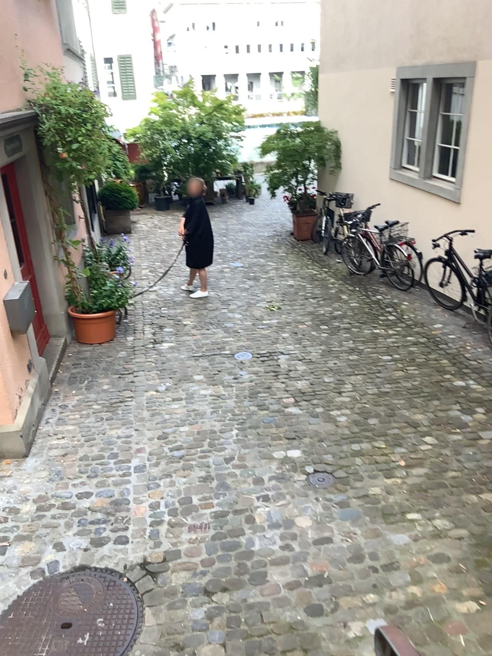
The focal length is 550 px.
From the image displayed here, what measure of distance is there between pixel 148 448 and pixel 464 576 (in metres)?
2.21

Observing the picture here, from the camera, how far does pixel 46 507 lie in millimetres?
3418

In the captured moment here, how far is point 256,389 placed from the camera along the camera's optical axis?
483 centimetres

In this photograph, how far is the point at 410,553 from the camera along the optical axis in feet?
9.71

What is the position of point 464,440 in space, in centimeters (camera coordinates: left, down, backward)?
(-158, 87, -395)

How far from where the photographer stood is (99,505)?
3.44 m

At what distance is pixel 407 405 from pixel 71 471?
8.70ft

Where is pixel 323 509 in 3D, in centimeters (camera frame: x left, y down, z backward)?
(-47, 115, -332)

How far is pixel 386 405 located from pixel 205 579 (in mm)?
2240

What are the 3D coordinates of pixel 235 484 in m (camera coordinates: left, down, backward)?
(0.06, 1.07, -3.58)

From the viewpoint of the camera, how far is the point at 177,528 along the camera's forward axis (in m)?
3.23

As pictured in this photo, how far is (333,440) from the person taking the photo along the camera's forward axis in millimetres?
4027

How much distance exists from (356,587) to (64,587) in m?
1.52

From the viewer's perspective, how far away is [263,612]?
2.66 meters

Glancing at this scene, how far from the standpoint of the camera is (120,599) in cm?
278

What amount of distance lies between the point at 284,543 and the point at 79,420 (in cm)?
207

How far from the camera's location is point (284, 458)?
3834mm
